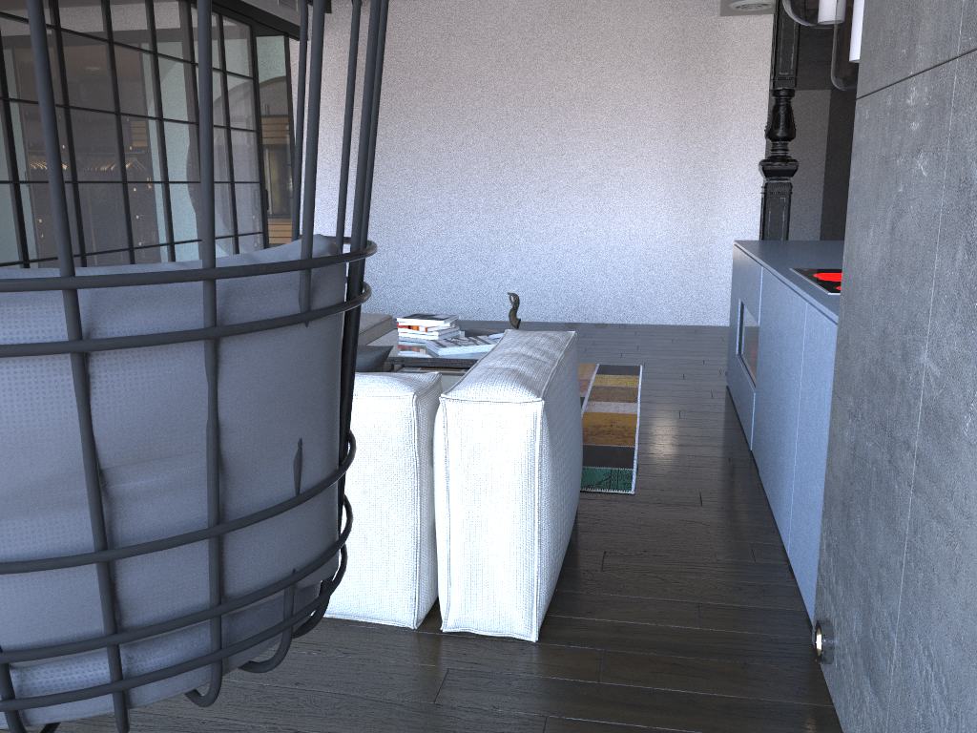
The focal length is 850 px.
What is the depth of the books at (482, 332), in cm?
430.8
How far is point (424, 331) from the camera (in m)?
4.333
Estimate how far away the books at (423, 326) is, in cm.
432.1
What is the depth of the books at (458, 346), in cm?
398.2
